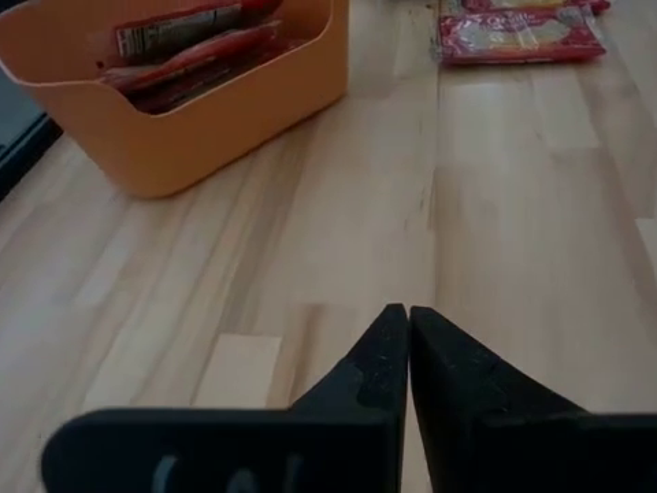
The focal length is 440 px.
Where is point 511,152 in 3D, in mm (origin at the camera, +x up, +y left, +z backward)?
(79, -153, -358)

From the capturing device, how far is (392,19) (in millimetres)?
555

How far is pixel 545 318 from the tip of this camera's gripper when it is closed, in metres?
0.187

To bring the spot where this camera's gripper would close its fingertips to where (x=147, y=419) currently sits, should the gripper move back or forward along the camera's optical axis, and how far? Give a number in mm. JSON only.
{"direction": "back", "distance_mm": 73}

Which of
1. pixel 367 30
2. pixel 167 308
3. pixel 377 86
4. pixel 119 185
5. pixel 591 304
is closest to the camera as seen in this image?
pixel 591 304

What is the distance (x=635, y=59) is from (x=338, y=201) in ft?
1.145

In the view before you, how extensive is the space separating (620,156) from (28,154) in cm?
54.0

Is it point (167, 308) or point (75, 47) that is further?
point (75, 47)

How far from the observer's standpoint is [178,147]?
0.355m

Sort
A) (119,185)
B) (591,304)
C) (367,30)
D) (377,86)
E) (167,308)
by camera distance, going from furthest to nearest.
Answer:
(367,30) > (377,86) > (119,185) > (167,308) > (591,304)

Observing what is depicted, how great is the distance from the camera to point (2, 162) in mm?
442

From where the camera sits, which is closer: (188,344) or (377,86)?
(188,344)

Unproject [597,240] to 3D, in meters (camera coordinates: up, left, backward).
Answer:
(0.004, -0.185, -0.287)

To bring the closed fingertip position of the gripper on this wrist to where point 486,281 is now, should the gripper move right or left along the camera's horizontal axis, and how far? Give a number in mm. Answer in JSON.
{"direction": "right", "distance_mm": 82}

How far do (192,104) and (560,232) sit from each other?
28.1cm

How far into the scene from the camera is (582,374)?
0.231 meters

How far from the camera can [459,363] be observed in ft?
0.230

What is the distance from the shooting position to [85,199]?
1.341 feet

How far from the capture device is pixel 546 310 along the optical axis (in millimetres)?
260

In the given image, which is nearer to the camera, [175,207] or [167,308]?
[167,308]

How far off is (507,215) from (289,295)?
167 mm

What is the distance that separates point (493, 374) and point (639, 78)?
0.468 metres

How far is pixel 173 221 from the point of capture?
0.370 metres

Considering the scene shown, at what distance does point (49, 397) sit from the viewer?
28.3cm

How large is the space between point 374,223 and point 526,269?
4.43 inches

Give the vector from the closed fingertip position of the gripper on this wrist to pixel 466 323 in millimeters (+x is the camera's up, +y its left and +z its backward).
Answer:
(-27, -63, -156)

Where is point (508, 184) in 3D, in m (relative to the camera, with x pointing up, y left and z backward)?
(0.049, -0.141, -0.335)
